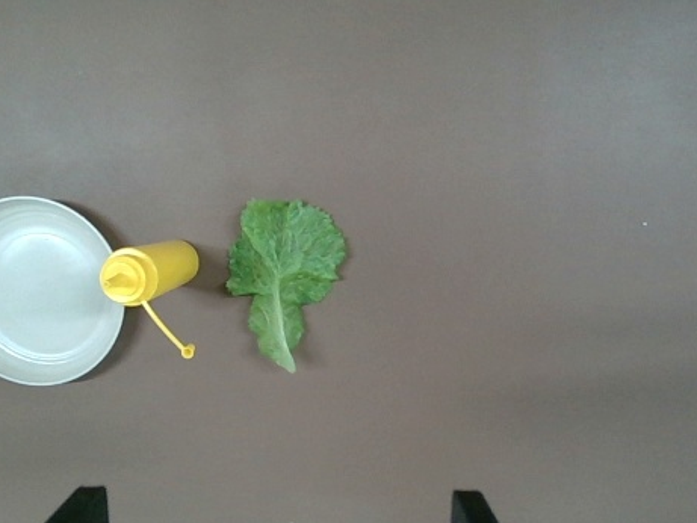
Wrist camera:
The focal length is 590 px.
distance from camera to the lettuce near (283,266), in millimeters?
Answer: 581 millimeters
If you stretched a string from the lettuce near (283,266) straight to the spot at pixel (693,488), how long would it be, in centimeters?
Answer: 49.3 centimeters
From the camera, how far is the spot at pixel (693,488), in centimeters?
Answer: 61.9 centimeters
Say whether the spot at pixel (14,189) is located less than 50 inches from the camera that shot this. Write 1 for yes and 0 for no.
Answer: 1
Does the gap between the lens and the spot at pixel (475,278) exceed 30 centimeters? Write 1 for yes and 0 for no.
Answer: 1
